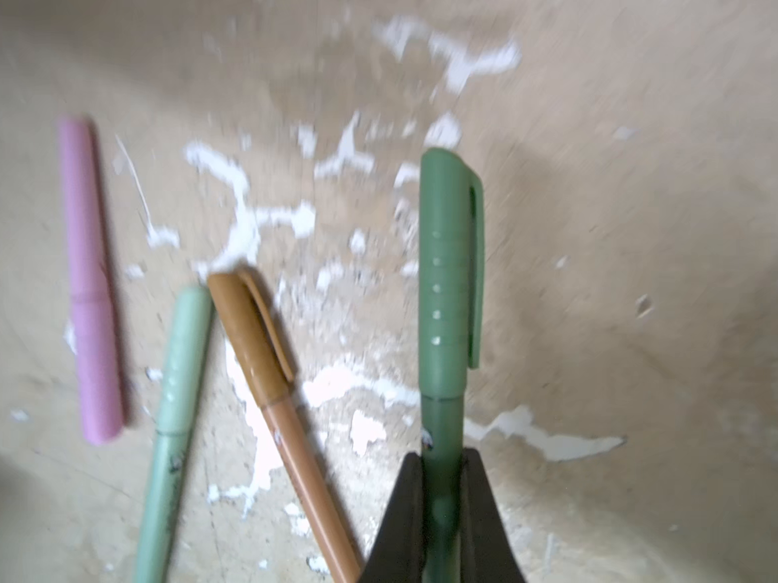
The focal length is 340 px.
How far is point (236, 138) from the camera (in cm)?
15.7
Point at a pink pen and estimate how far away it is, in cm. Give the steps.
Position in the image: (92, 315)
Edge pixels: (72, 117), (105, 442)
Size in the image = sqrt((105 - 72)**2 + (442 - 117)**2) = 327 px
Actual size ~ 13.7 cm
Depth = focal length * actual size / size in the image = 340 * 13.7 / 327 = 14.2 cm
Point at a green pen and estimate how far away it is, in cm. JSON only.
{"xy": [453, 204], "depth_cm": 8.1}
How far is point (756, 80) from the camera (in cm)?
14.4
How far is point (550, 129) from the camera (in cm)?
14.8
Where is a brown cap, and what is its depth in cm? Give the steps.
Position in the image: (239, 302)
Edge pixels: (226, 273), (280, 398)
Size in the image = sqrt((280 - 226)**2 + (398 - 273)**2) = 136 px
Actual size ~ 5.4 cm
Depth = focal length * actual size / size in the image = 340 * 5.4 / 136 = 13.5 cm
